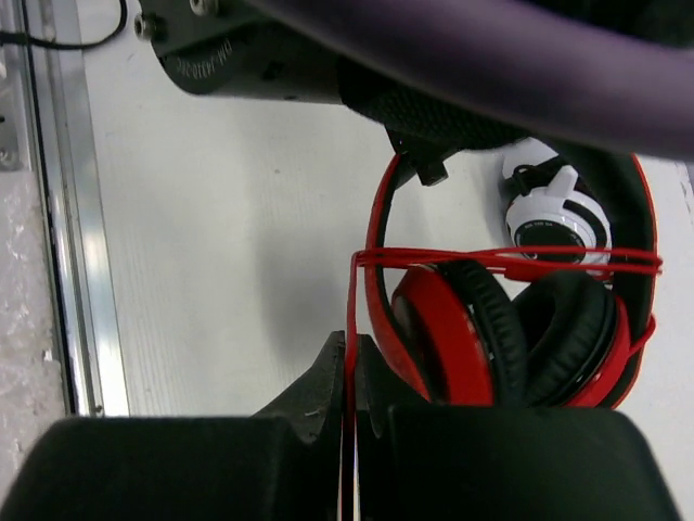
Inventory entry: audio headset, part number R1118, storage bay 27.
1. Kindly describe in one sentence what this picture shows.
A dark gripper is positioned at a pair of headphones with a cable wrapped around them, above a pale surface with a white and black object behind and a metal rail along the left side.
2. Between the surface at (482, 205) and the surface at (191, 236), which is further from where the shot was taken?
surface at (482, 205)
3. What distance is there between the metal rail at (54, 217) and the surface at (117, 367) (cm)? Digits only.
12.6
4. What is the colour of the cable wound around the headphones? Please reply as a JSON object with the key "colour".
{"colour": "red"}
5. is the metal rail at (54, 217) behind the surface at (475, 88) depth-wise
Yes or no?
yes
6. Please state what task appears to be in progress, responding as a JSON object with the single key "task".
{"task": "handling a pair of headphones with a gripper"}
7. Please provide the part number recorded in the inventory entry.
Part number R1118
